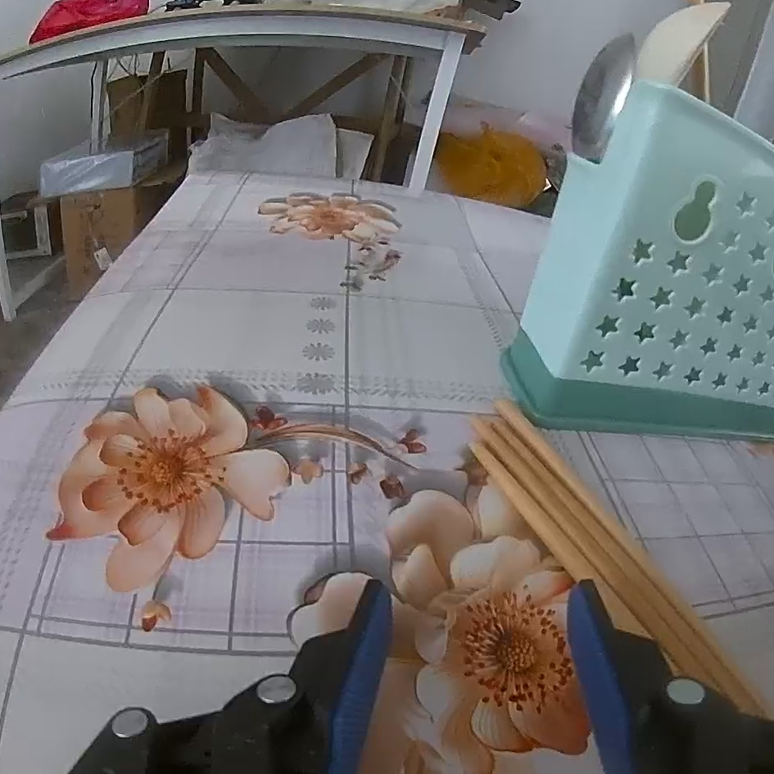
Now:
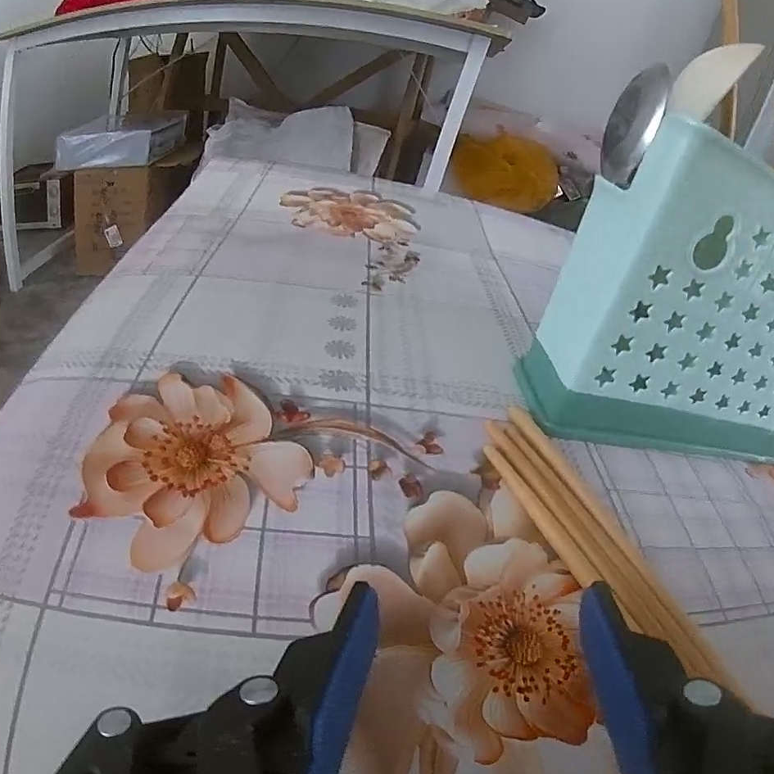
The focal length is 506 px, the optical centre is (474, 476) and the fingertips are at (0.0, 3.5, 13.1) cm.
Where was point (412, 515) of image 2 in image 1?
[394, 518]
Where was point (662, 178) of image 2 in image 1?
[634, 148]
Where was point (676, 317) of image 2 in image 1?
[663, 293]
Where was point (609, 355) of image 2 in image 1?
[595, 338]
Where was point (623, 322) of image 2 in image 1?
[607, 302]
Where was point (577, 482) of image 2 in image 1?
[570, 474]
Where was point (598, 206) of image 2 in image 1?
[571, 184]
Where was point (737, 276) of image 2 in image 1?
[724, 246]
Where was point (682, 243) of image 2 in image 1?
[662, 214]
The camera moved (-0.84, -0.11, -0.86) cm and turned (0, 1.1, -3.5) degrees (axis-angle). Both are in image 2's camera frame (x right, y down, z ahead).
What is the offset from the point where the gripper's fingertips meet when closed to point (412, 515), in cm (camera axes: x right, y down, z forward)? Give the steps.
Match in image 1: (394, 518)
Lens distortion: small
Corrected for the turn = (394, 518) rotated by (0, -1.1, 3.5) degrees = (382, 513)
Parallax in x = 382 - 412 = -30 px
Pixels from centre = 382 - 474 = -92 px
Depth = (focal length × move right - pixels from centre × move ahead) / parallax = (506 × (-0.84) - (-92) × (-0.86)) / (-30) = (-425.04 - 79.12) / (-30) = -504.16 / (-30) = 16.8 cm
Right of the camera = (x - centre x) × depth / focal length = (412 - 474) × 16.8 / 506 = -2.1 cm
Down from the camera = (y - centre y) × depth / focal length = (515 - 476) × 16.8 / 506 = 1.3 cm
Offset = (right, down, depth) - fingertips = (-2.1, 1.3, 16.8) - (0.0, 3.5, 13.1) = (-2.1, -2.2, 3.7) cm
If I closed now, would that point be between the fingertips? no
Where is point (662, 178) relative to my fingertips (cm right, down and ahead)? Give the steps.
Match in image 1: (634, 148)
Lens distortion: large, but it has little effect on this depth
Corrected for the turn = (634, 148) rotated by (0, -1.1, 3.5) degrees = (643, 160)
Parallax in x = 643 - 662 = -19 px
Pixels from centre = 643 - 474 = 169 px
Depth = (focal length × move right - pixels from centre × move ahead) / parallax = (506 × (-0.84) - 169 × (-0.86)) / (-19) = (-425.04 - (-145.34)) / (-19) = -279.7 / (-19) = 14.7 cm
Right of the camera ≈ 6.6 cm
Down from the camera ≈ -10.5 cm
Offset = (right, down, depth) - fingertips = (6.6, -10.5, 14.7) - (0.0, 3.5, 13.1) = (6.6, -14.0, 1.6) cm
If I closed now, would that point be between the fingertips? no
